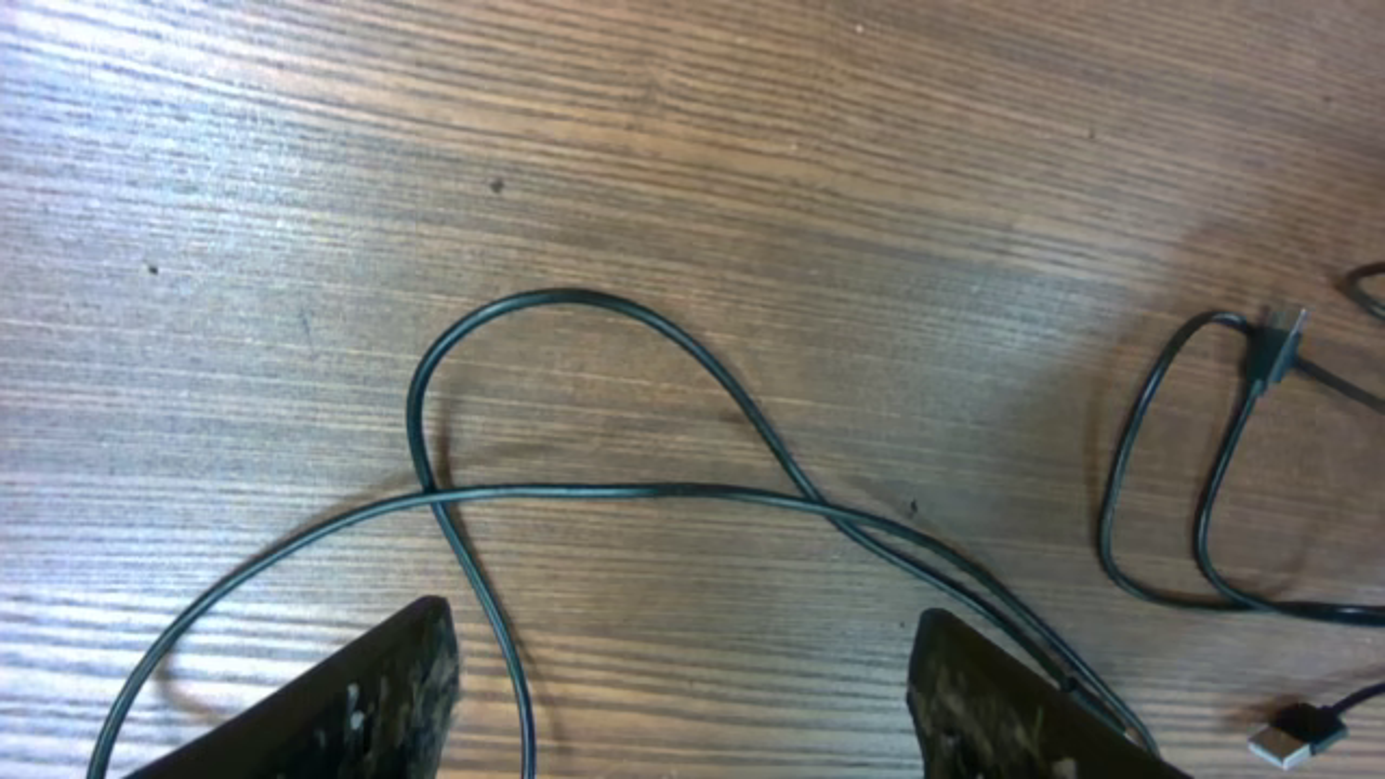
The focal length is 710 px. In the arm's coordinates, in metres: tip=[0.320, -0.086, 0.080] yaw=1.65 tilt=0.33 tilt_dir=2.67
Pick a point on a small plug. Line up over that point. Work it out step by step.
Small plug: pixel (1306, 728)
Where the gripper would land: (628, 456)
Gap right in the image ~ 0.238 m
Gap up in the image ~ -0.109 m
Image right, in the arm's axes = (cos(yaw), sin(yaw)) = (cos(1.65), sin(1.65)) = (-0.079, 0.997)
Image up, in the arm's axes = (-sin(yaw), cos(yaw)) = (-0.997, -0.079)
Move = gap right * image right + gap up * image up = 0.238 * (-0.079, 0.997) + (-0.109) * (-0.997, -0.079) = (0.090, 0.246) m
Target = tip + move = (0.320, -0.086) + (0.090, 0.246) = (0.410, 0.160) m
Distance to move = sqrt(0.090**2 + 0.246**2) = 0.262 m
Lined up before moving (within 0.02 m)? 0.262 >= 0.02, so no
